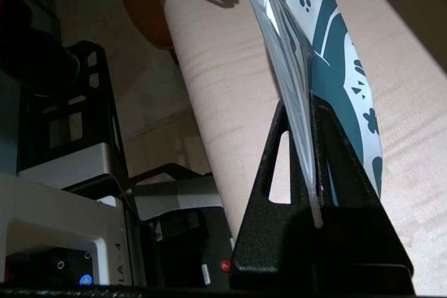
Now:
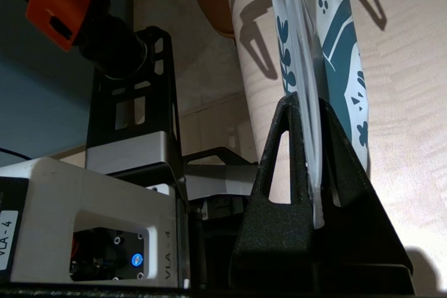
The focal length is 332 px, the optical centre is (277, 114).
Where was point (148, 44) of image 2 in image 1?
[80, 59]
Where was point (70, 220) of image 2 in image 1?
[2, 231]
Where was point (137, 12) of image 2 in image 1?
[66, 39]
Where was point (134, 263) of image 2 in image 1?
[83, 283]
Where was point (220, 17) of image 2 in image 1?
[156, 31]
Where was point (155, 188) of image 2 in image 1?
[100, 201]
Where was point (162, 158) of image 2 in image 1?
[105, 170]
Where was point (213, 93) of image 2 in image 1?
[156, 114]
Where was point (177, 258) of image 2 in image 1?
[131, 270]
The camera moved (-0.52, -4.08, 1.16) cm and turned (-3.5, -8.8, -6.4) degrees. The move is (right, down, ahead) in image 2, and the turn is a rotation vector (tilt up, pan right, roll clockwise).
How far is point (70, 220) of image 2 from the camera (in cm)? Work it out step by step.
In image 1: (2, 231)
Lens distortion: too large to triangulate
Depth by eye ≈ 29.5 cm
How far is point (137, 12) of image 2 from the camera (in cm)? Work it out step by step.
In image 1: (66, 39)
Lens distortion: small
Corrected for the turn = (66, 39) rotated by (3.5, 8.8, 6.4) degrees = (139, 5)
Disparity in y = 5 − 12 = -7 px, too small to triangulate
Depth by eye ≈ 177.6 cm
